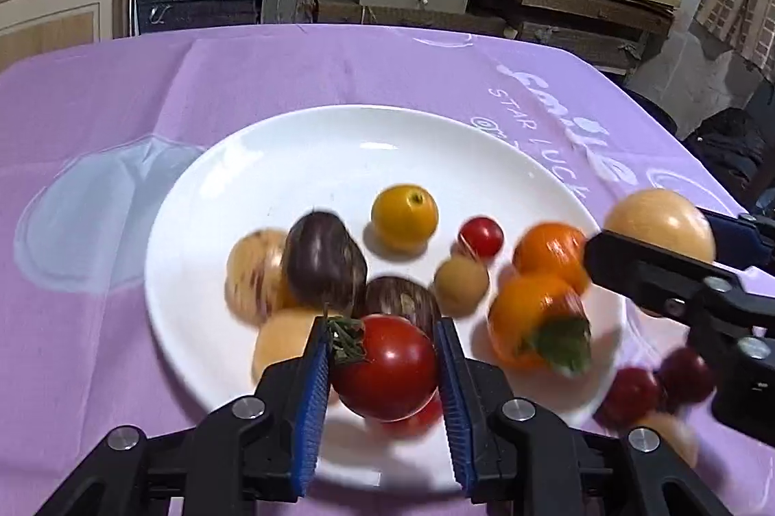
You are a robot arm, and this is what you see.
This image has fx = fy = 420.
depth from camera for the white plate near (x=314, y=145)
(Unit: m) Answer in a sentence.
The white plate near (x=314, y=145) lies at roughly 0.283 m from the camera.

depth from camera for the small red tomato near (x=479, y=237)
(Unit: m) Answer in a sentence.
The small red tomato near (x=479, y=237) lies at roughly 0.228 m from the camera.

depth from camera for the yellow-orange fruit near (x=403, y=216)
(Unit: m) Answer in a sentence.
The yellow-orange fruit near (x=403, y=216) lies at roughly 0.220 m from the camera.

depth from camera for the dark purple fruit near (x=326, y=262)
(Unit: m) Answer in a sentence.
The dark purple fruit near (x=326, y=262) lies at roughly 0.167 m from the camera.

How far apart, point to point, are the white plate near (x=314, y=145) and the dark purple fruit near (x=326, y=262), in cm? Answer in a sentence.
Between the white plate near (x=314, y=145) and the dark purple fruit near (x=326, y=262), the distance is 13.7 cm.

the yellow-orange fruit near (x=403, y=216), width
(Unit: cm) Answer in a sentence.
A gripper closing on the yellow-orange fruit near (x=403, y=216) needs an opening of about 3.6 cm.

